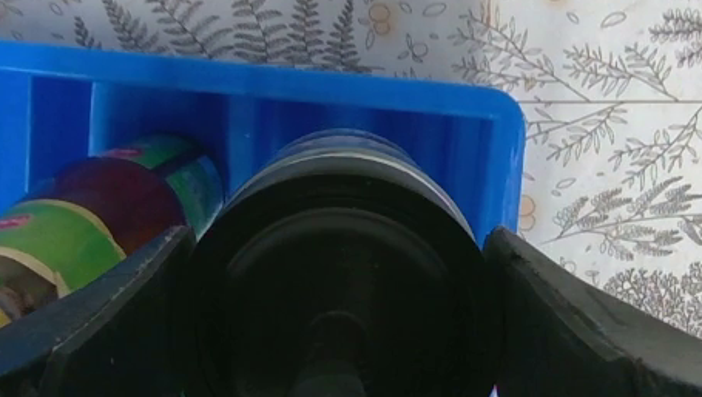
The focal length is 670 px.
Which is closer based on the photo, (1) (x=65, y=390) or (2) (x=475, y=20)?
(1) (x=65, y=390)

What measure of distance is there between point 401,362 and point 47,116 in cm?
18.9

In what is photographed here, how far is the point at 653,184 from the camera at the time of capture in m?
0.307

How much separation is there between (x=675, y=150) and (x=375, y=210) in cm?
23.5

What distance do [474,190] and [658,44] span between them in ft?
0.433

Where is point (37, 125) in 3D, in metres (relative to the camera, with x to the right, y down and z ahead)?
(-0.116, -0.027, 0.244)

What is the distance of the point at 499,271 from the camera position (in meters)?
0.128

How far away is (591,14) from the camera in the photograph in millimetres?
293

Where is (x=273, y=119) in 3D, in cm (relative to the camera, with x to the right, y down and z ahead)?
(-3.4, -3.5, 29.3)

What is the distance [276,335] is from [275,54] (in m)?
0.196

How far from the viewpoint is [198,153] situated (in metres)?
0.273

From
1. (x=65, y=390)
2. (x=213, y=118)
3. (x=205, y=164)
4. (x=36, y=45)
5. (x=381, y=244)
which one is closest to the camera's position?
(x=65, y=390)

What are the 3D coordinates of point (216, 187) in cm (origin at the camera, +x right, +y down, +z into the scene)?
(-5.5, -0.5, 27.4)

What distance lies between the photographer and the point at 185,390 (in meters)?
0.124

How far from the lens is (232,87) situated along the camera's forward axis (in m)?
0.213

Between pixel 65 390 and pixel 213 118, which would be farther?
pixel 213 118

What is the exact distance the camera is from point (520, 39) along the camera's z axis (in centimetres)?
29.5

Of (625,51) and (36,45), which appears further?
(625,51)

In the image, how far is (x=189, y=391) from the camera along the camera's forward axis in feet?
0.406

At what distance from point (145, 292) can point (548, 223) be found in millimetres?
236

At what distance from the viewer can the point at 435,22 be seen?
293 millimetres

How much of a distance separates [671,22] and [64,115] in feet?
0.867

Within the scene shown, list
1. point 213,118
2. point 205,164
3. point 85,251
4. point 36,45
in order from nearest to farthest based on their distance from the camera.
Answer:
point 85,251 → point 36,45 → point 205,164 → point 213,118
